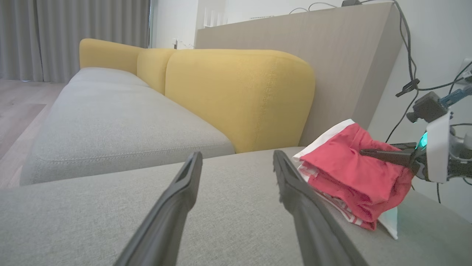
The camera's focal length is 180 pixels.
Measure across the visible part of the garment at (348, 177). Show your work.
Physical span ≈ 14.2 cm
Edge pixels: (327, 200), (383, 142)
Span in the image = sqrt((383 - 327)^2 + (200 - 142)^2) = 81 px
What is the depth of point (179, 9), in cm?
192.7
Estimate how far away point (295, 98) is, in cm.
67.3
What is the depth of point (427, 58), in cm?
64.8
